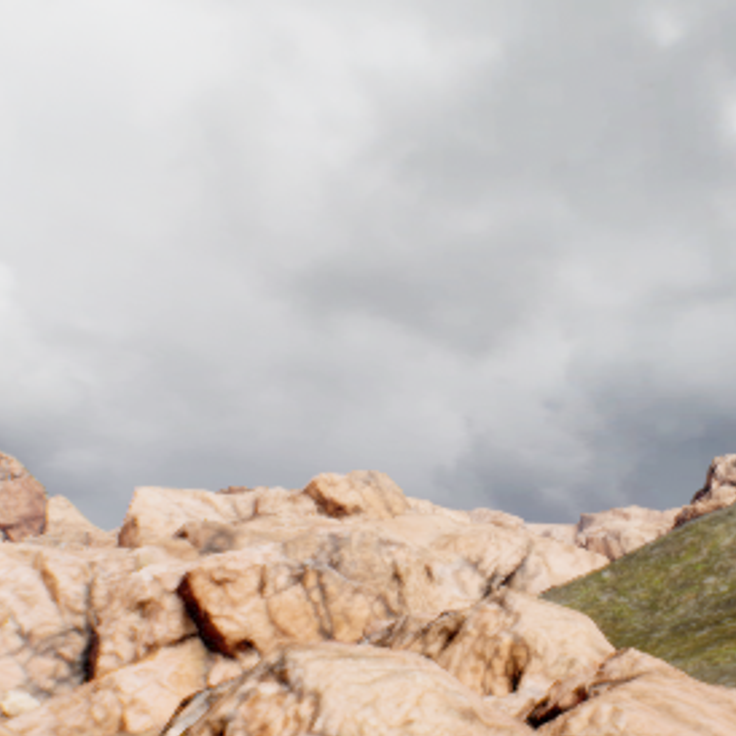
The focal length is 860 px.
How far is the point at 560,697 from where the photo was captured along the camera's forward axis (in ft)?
86.6

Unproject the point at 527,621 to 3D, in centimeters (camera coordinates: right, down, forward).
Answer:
(711, 1123, 3634)

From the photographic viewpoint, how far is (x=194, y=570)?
7793 centimetres

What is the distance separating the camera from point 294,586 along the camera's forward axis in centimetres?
7703

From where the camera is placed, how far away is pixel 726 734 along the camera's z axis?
18384 millimetres

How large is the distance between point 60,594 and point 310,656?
66.6 meters

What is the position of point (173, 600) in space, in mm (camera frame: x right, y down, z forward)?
(-16131, 20766, 79149)

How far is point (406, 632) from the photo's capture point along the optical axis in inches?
2171

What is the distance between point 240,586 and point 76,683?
17.5 metres

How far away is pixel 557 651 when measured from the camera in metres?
34.4

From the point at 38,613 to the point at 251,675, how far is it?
215 ft

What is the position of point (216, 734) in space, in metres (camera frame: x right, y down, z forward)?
(-3.94, 10.21, 24.42)

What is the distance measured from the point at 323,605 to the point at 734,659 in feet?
141

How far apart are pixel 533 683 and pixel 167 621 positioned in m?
50.9

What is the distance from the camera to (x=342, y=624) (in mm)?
76082

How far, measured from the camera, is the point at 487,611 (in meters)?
38.6

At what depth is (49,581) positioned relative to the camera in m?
86.0

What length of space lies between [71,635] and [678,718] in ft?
246
